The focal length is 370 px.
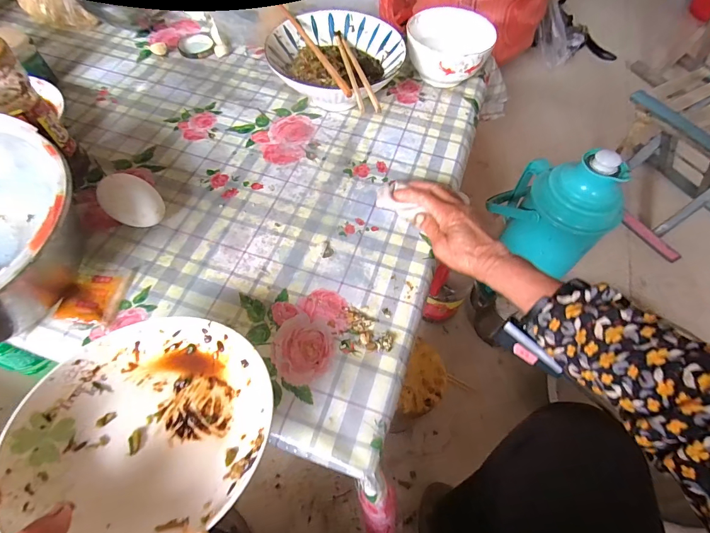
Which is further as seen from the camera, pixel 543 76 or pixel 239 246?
pixel 543 76

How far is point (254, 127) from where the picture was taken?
528 millimetres

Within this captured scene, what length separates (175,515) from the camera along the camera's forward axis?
0.24 m

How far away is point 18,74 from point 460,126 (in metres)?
0.52

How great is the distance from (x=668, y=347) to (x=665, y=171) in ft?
3.62

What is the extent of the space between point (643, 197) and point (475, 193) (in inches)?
18.54

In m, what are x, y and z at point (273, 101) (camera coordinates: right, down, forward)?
(-0.122, -0.246, 0.560)

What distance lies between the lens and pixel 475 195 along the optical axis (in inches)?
43.72

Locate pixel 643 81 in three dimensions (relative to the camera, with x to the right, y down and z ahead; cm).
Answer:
(101.5, -64.8, 131.9)

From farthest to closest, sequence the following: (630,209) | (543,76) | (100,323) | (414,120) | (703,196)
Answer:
(543,76), (630,209), (703,196), (414,120), (100,323)

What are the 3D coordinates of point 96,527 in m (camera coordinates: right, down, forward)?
(-0.166, 0.167, 0.231)

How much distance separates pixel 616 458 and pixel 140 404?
0.45m

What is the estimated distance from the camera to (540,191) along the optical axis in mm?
640

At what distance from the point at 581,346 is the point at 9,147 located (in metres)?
0.58

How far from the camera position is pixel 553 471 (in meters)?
0.42

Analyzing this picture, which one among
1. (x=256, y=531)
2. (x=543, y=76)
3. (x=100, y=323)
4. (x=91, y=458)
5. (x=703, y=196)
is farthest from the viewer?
(x=543, y=76)

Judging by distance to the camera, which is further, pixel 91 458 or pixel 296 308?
pixel 296 308

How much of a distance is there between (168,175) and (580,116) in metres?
1.41

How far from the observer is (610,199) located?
1.941 ft

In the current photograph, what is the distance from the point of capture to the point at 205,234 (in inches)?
16.85

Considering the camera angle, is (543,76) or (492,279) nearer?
(492,279)

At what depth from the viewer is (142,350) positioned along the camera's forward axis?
1.042 ft

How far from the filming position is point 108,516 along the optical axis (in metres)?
0.24
